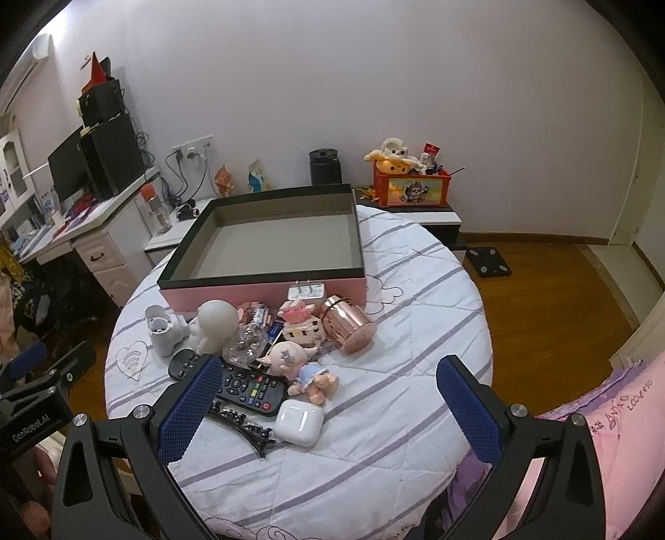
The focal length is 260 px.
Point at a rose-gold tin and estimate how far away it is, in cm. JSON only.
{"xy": [349, 327], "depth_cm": 25.1}
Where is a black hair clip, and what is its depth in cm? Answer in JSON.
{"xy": [243, 423], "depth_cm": 21.9}
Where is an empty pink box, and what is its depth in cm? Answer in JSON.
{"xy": [266, 290], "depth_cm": 29.9}
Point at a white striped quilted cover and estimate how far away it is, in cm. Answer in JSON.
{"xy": [415, 332], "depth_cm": 27.8}
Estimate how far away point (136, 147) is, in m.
0.881
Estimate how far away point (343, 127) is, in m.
1.026
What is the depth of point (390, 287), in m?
0.331
